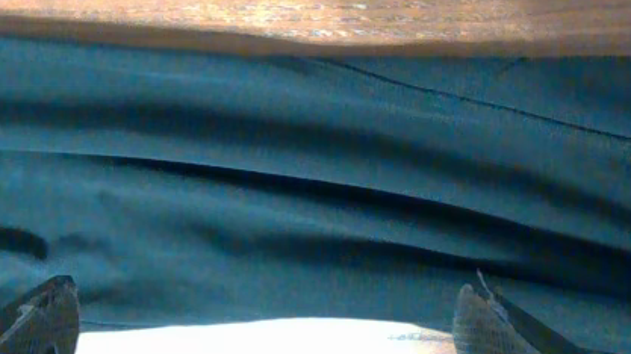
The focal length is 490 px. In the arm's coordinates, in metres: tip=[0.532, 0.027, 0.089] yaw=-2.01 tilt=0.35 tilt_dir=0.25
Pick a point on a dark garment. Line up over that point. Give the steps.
Dark garment: pixel (239, 188)
Going straight down, the gripper lands at: (326, 190)
Gap right in the image ≈ -0.034 m
Gap up in the image ≈ -0.002 m
Image right, in the arm's axes = (cos(yaw), sin(yaw)) = (cos(-2.01), sin(-2.01)) = (-0.425, -0.905)
Image up, in the arm's axes = (-sin(yaw), cos(yaw)) = (0.905, -0.425)
Move = gap right × image right + gap up × image up = -0.034 × (-0.425, -0.905) + (-0.002) × (0.905, -0.425) = (0.013, 0.032) m
New position = tip + move = (0.532, 0.027) + (0.013, 0.032) = (0.545, 0.059) m
Distance to move = √(0.013² + 0.032²) = 0.035 m
Lined up to begin with (within 0.02 m)? 0.035 ≥ 0.02, so no
